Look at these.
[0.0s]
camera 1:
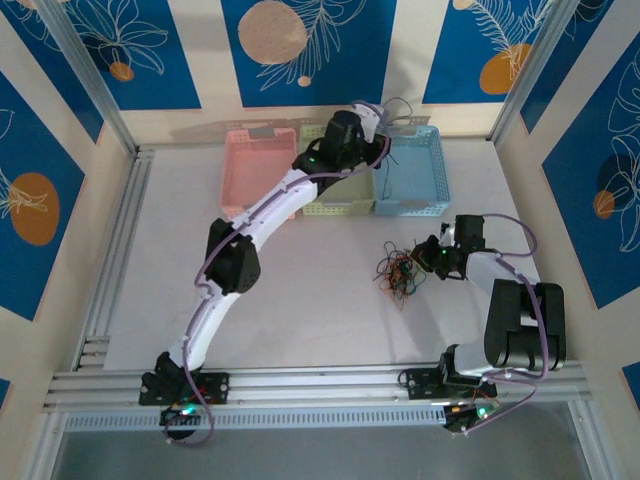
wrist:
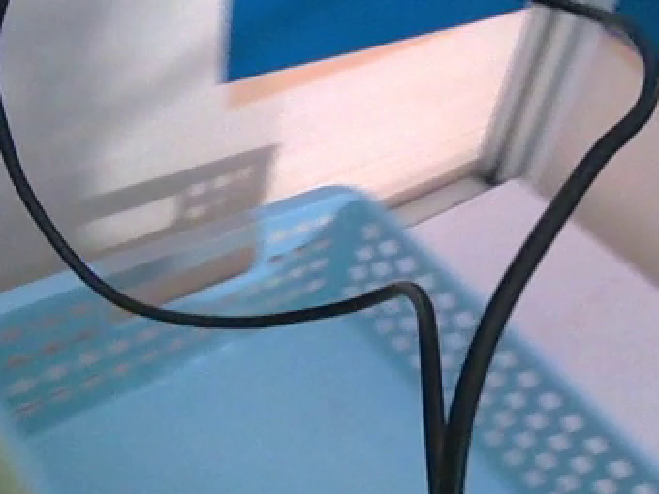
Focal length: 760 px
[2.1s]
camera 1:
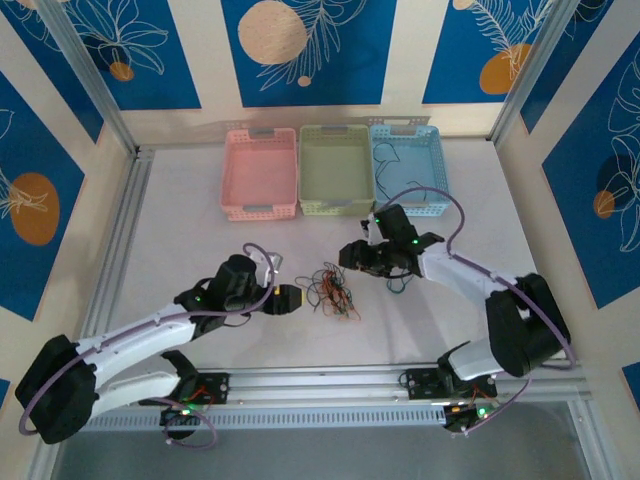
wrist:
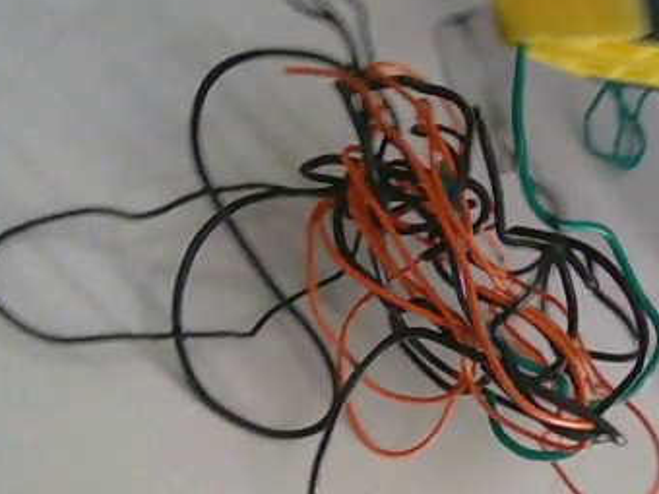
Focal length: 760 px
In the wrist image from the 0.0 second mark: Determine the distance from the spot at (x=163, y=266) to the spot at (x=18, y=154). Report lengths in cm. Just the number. 7.5
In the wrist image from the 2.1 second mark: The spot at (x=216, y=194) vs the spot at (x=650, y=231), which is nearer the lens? spot at (x=216, y=194)
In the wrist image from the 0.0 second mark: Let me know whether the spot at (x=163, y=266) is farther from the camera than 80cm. no
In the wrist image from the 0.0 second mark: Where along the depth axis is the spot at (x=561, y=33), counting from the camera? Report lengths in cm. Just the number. 53.0
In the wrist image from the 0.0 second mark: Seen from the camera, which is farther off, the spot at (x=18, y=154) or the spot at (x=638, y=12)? spot at (x=638, y=12)
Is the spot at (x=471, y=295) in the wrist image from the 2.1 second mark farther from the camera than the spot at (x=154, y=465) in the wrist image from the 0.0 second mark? no
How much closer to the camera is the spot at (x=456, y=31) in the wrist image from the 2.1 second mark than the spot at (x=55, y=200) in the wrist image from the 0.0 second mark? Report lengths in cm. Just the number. 7.3
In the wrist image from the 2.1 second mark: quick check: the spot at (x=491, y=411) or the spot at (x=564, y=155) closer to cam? spot at (x=491, y=411)
